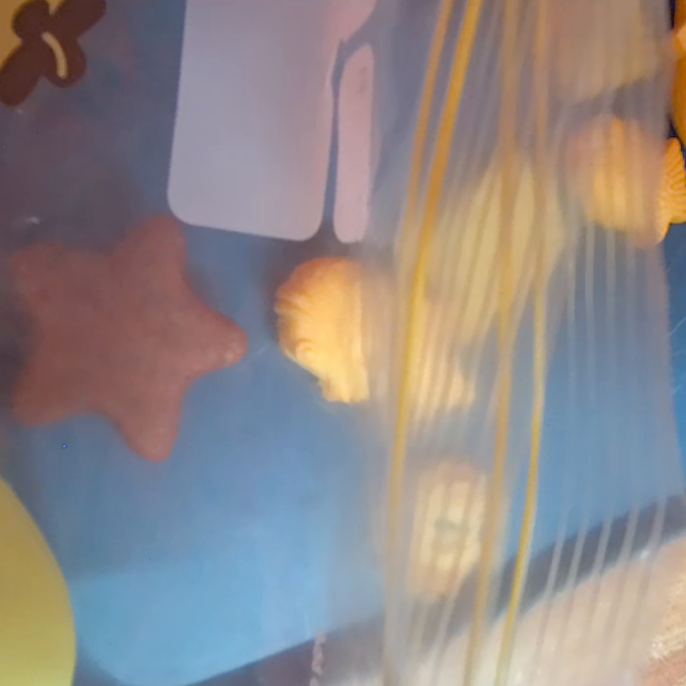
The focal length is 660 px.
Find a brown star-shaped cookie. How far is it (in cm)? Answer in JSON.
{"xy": [124, 334], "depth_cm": 15.7}
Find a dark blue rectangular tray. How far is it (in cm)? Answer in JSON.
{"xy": [203, 654], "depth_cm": 17.0}
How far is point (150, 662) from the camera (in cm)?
16.5
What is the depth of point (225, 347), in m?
0.166
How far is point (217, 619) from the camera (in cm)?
17.2
